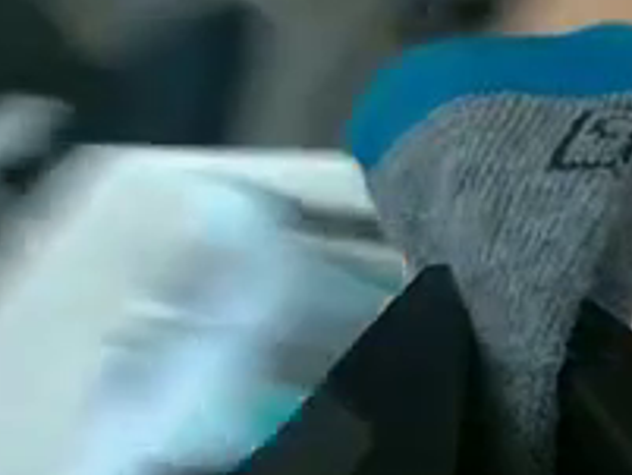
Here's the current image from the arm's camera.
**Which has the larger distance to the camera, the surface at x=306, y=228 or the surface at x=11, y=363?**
surface at x=11, y=363

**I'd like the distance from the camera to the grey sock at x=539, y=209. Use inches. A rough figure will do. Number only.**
4

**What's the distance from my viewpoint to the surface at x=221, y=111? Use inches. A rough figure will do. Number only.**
69

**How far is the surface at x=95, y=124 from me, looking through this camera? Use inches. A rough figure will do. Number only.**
71

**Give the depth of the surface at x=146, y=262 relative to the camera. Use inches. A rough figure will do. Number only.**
20

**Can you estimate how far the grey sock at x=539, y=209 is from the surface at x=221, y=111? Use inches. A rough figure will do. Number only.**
66

